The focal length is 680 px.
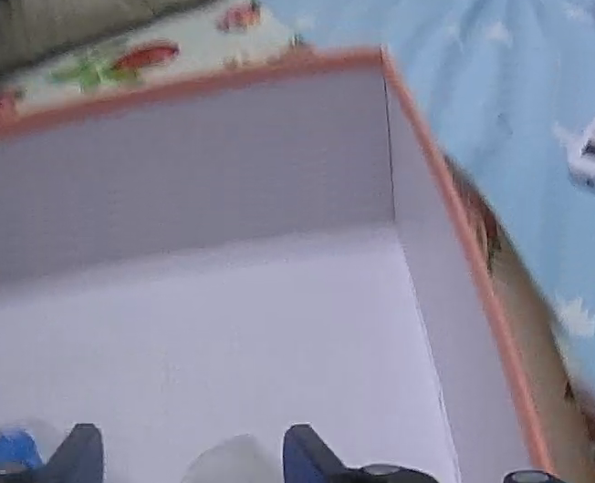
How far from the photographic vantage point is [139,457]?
12.18 inches

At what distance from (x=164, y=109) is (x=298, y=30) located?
0.31 meters

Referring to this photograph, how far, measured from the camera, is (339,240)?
0.40 m

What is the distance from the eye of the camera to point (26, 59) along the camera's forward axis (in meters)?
0.64

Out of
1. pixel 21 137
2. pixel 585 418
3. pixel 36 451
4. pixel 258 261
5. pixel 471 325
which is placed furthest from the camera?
pixel 258 261

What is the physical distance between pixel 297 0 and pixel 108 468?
1.669 ft

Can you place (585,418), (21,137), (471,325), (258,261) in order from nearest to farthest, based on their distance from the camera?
(585,418), (471,325), (21,137), (258,261)

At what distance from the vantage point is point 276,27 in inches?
24.30

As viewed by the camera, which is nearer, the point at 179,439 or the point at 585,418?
the point at 585,418

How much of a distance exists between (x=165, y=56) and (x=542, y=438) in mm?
530

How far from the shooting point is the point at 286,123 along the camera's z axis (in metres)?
0.35

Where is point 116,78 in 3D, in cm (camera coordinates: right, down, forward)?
(-16.2, -15.1, 59.3)

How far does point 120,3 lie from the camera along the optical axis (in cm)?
64.8

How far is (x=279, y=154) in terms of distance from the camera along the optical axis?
1.206 feet

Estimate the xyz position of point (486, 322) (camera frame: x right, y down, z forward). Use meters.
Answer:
(0.062, 0.025, 0.214)

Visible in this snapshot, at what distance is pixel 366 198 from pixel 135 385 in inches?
6.55

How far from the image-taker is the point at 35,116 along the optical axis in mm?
340

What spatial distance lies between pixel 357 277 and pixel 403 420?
0.10 meters

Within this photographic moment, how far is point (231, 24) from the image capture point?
2.098ft

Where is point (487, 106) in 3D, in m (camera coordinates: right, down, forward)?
(0.144, -0.101, 0.490)

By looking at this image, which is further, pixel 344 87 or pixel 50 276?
pixel 50 276

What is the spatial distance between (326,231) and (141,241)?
0.362 ft
